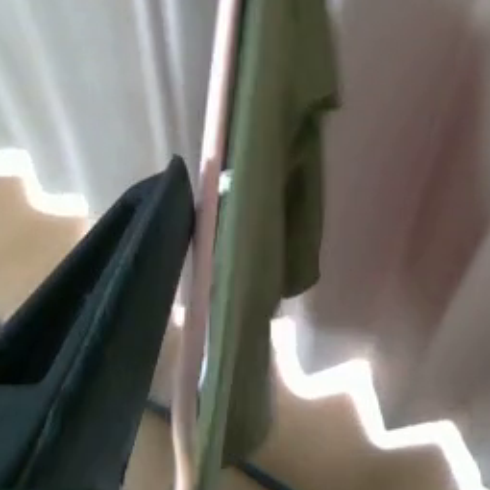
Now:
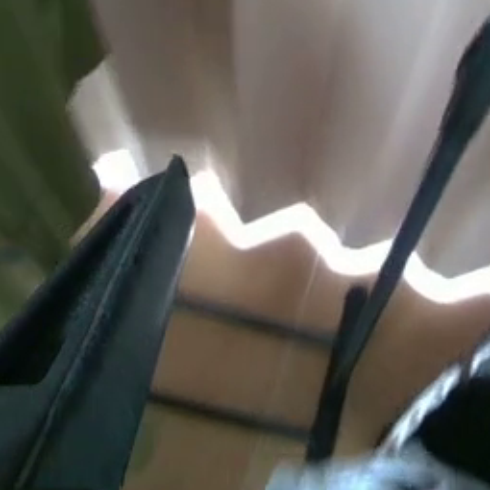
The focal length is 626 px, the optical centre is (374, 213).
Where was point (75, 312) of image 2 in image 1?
on the gripper
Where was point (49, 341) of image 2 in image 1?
on the gripper
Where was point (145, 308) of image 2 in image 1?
on the gripper
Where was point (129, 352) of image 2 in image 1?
on the gripper
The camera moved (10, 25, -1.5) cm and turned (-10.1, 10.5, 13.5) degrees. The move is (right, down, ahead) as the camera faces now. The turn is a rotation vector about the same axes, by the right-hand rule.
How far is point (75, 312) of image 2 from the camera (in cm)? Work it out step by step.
Same point in image 1: it moves with the camera, so can't triangulate
Estimated depth ≈ 12.5 cm
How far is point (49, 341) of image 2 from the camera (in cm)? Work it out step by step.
Same point in image 1: it moves with the camera, so can't triangulate
Estimated depth ≈ 12.0 cm
